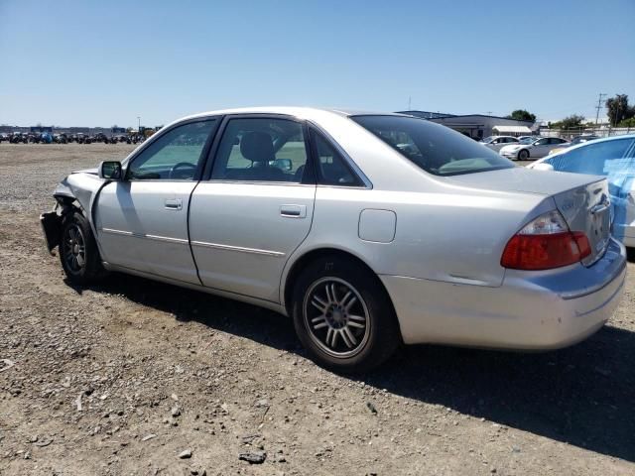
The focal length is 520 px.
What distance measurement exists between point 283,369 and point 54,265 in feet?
11.9

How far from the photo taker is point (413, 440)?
2.61m

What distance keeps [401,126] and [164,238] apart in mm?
1956

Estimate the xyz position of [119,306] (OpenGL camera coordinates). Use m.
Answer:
(-1.70, -0.59, -4.46)

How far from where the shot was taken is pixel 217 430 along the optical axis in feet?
8.86

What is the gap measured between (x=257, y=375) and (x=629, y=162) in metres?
5.22

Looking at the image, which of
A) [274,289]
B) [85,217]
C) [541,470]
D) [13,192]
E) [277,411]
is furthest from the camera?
[13,192]

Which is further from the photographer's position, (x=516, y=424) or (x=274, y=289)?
(x=274, y=289)

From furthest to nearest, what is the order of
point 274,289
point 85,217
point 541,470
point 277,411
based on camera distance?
1. point 85,217
2. point 274,289
3. point 277,411
4. point 541,470

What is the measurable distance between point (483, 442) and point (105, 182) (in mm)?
3643

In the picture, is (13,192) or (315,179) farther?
(13,192)

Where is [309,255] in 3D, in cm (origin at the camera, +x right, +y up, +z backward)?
(-5, -11, -323)

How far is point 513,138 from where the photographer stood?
4019 centimetres

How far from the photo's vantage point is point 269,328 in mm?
4031

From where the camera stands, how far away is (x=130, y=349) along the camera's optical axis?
3.63 metres

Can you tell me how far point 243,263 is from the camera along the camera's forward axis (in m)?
3.54

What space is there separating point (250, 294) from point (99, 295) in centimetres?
190

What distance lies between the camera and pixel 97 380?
3.20m

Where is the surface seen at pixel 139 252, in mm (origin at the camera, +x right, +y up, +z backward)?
(-1451, -117, -4242)

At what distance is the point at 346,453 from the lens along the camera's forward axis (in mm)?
2512

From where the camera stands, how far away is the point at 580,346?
3.66 meters

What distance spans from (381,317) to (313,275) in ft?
1.69

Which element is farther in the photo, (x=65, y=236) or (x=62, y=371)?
(x=65, y=236)
